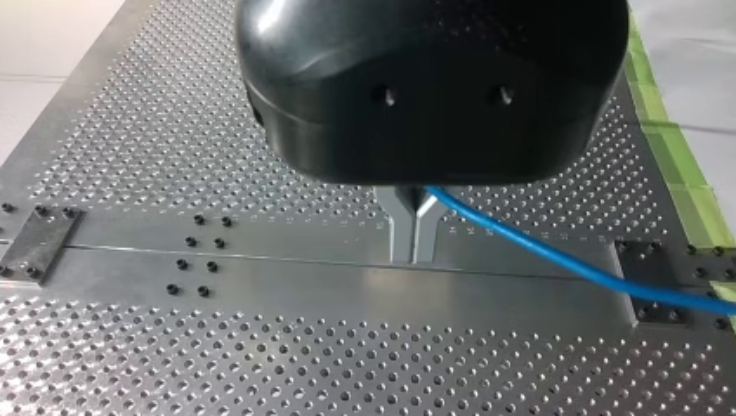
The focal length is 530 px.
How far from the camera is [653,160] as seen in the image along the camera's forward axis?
65.5cm

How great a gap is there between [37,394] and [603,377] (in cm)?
48.8

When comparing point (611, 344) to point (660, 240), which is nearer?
point (611, 344)

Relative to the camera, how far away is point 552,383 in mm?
462

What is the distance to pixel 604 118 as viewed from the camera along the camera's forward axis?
0.706m

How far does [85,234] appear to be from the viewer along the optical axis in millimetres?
561

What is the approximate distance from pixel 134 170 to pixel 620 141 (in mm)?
602

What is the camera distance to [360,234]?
0.568m

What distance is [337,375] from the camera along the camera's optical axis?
464 millimetres

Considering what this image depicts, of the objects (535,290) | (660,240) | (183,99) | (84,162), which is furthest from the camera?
(183,99)

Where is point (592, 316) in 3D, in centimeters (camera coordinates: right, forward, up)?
(21.0, 50.9, -8.9)

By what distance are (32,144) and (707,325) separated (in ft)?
2.546

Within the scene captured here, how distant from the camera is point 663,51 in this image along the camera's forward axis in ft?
2.698

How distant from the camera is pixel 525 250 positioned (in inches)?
22.01

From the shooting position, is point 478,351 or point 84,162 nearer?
point 478,351

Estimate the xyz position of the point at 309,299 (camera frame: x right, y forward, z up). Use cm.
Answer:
(-6.2, 51.4, -7.3)

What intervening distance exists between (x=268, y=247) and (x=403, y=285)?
0.148 meters

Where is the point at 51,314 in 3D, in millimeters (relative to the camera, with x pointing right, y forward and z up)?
(-304, 498, -85)

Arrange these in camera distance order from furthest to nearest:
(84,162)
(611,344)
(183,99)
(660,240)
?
1. (183,99)
2. (84,162)
3. (660,240)
4. (611,344)

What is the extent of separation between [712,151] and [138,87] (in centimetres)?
76.2

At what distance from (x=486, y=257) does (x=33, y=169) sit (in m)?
0.533

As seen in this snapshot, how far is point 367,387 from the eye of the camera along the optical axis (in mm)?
458
